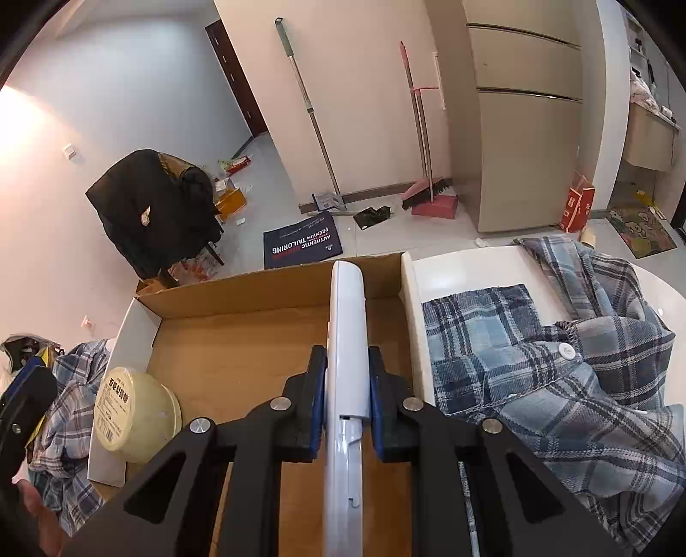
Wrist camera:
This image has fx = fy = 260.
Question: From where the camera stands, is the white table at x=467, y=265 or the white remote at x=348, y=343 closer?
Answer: The white remote.

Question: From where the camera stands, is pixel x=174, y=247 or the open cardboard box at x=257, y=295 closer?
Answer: The open cardboard box at x=257, y=295.

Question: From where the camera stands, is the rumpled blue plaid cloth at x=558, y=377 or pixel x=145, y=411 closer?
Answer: The rumpled blue plaid cloth at x=558, y=377.

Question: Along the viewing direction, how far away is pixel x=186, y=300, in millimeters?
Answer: About 185 mm.

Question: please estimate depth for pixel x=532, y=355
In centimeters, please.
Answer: About 11.2 cm.

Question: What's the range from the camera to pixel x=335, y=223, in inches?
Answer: About 57.6 in.

